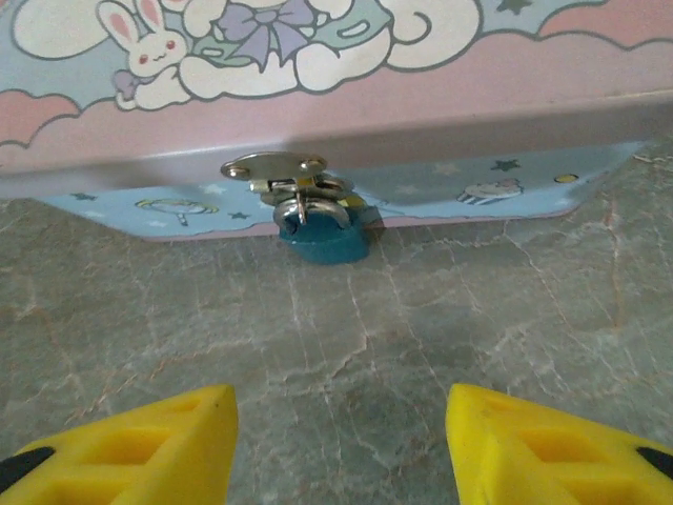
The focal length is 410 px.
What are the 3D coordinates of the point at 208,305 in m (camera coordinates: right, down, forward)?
(-0.049, 0.021, 0.153)

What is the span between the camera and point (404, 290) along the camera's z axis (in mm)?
140

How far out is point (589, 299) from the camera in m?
0.128

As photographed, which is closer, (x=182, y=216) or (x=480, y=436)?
(x=480, y=436)

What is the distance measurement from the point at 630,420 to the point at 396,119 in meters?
0.114

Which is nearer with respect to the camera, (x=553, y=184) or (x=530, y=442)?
(x=530, y=442)

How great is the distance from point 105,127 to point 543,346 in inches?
5.20

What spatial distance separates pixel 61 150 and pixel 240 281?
77 millimetres

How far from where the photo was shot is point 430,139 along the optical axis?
0.249 feet

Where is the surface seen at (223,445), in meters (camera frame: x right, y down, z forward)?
(-0.024, 0.041, 0.085)

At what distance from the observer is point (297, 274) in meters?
0.149

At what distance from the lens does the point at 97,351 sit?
15.9 cm

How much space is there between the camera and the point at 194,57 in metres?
0.084

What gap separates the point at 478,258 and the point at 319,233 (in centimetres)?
5.5

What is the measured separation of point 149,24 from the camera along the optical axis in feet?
0.291

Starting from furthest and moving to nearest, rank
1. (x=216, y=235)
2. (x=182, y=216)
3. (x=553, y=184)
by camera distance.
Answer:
1. (x=216, y=235)
2. (x=182, y=216)
3. (x=553, y=184)

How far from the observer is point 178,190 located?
0.107 meters

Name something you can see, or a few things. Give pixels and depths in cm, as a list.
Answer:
- tin [315,95]: 7.6 cm
- metal hasp [276,168]: 8.6 cm
- padlock [324,240]: 12.2 cm
